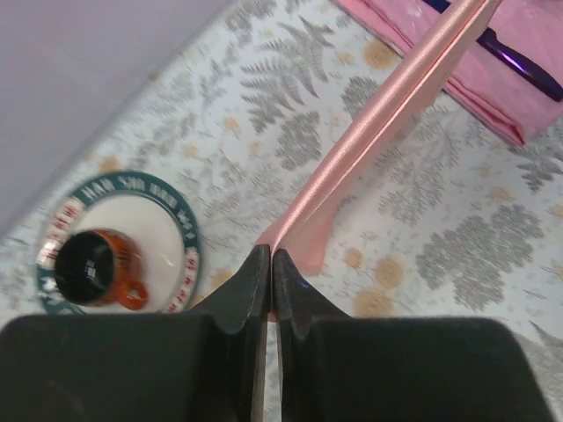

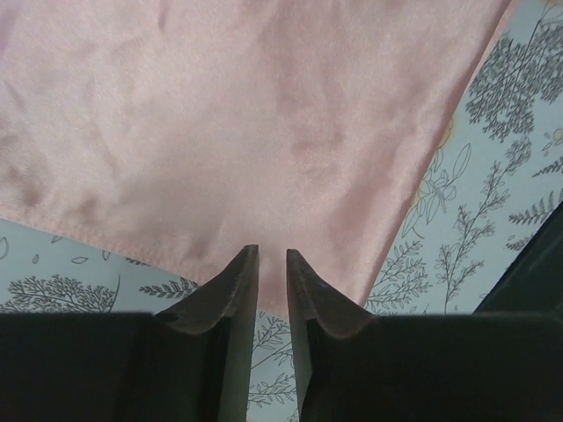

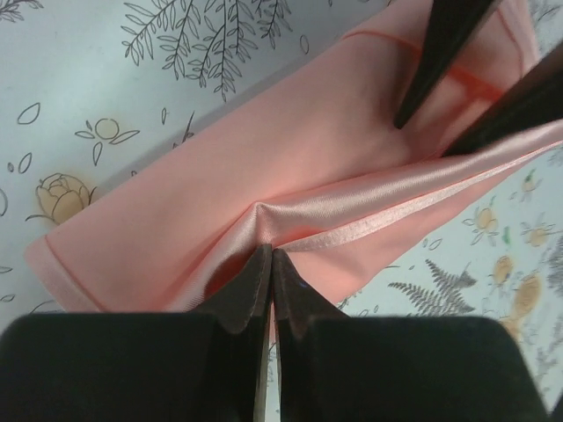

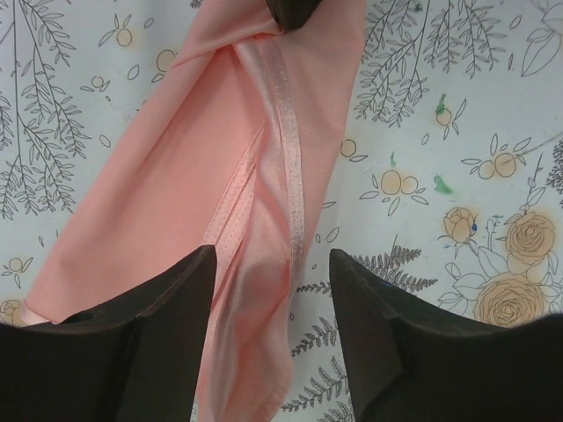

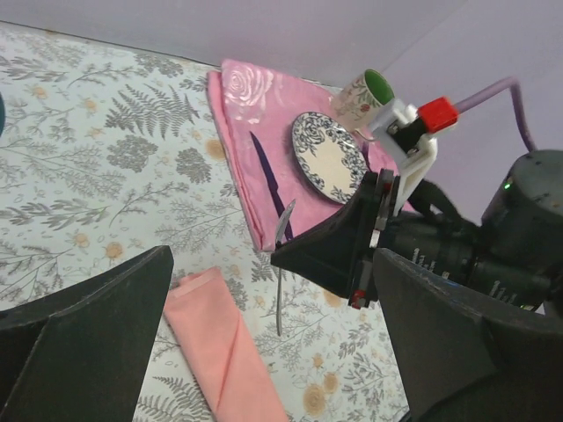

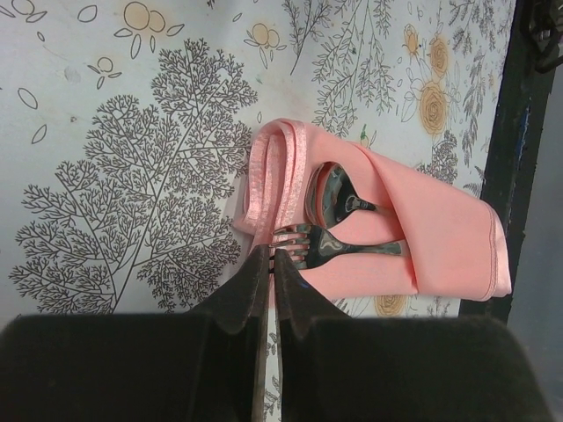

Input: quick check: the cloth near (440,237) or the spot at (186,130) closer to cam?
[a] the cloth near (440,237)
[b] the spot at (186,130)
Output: b
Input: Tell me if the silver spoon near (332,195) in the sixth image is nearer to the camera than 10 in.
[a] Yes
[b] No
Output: a
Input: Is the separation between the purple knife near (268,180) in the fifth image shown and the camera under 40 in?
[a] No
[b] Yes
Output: b
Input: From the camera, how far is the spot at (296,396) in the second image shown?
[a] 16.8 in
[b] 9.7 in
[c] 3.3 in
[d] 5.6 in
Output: c
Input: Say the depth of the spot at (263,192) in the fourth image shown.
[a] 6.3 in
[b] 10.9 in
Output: a
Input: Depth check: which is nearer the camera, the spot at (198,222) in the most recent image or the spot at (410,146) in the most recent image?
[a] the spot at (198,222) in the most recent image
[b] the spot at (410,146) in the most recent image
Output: a
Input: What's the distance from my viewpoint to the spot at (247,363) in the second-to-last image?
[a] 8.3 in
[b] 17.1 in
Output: b
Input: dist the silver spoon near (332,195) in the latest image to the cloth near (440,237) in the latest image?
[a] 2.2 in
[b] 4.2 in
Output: b
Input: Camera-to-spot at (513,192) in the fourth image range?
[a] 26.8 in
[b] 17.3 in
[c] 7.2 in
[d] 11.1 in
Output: c
